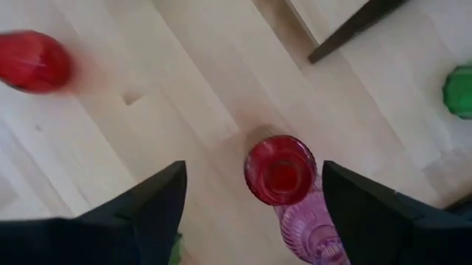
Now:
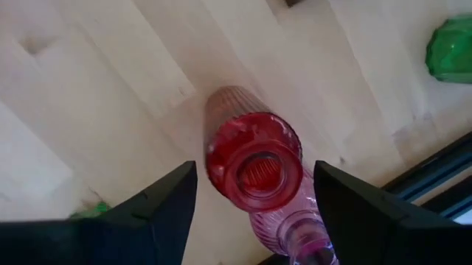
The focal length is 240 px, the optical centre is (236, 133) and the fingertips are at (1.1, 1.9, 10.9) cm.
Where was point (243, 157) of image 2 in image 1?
[270, 164]
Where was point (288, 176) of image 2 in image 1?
[302, 178]
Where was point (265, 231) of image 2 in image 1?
[292, 237]
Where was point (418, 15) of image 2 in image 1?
[428, 64]
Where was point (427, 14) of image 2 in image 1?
[436, 62]
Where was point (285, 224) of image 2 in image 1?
[309, 232]
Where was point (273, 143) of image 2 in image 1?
[294, 155]
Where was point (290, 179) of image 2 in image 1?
[303, 181]
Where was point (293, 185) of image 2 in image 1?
[306, 186]
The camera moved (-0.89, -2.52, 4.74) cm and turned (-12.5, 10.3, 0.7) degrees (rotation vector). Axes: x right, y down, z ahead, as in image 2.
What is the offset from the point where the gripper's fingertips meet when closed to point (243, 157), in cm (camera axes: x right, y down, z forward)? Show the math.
In image 1: (270, 164)
Lens distortion: small
With the camera's turn undone = (270, 164) rotated by (12.5, -10.3, -0.7) degrees = (226, 111)
Shift in y = 111 - 157 = -46 px
Pixels from centre = 111 - 133 = -22 px
Depth = (focal length * move down - pixels from centre * move ahead) / shift = (240 * (-2.52) - (-22) * 4.74) / (-46) = (-604.8 - (-104.28)) / (-46) = -500.52 / (-46) = 10.9 cm
Right of the camera = (x - centre x) * depth / focal length = (243 - 236) * 10.9 / 240 = 0.3 cm
Down from the camera = (y - centre y) * depth / focal length = (157 - 133) * 10.9 / 240 = 1.1 cm
From the fingertips = (right, down, depth) - fingertips = (0.3, 1.1, 10.9) - (1.1, 1.9, 10.9) = (-0.8, -0.8, 0.0) cm
Between the fingers? yes
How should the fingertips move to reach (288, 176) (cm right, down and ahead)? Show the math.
In image 1: (302, 178)
Lens distortion: small
With the camera's turn undone = (302, 178) rotated by (12.5, -10.3, -0.7) degrees = (257, 124)
Shift in y = 124 - 176 = -52 px
Pixels from centre = 124 - 133 = -9 px
Depth = (focal length * move down - pixels from centre * move ahead) / shift = (240 * (-2.52) - (-9) * 4.74) / (-52) = (-604.8 - (-42.66)) / (-52) = -562.14 / (-52) = 10.8 cm
Right of the camera = (x - centre x) * depth / focal length = (288 - 236) * 10.8 / 240 = 2.3 cm
Down from the camera = (y - centre y) * depth / focal length = (176 - 133) * 10.8 / 240 = 1.9 cm
From the fingertips = (right, down, depth) - fingertips = (2.3, 1.9, 10.8) - (1.1, 1.9, 10.9) = (1.2, 0.0, -0.1) cm
Between the fingers? yes
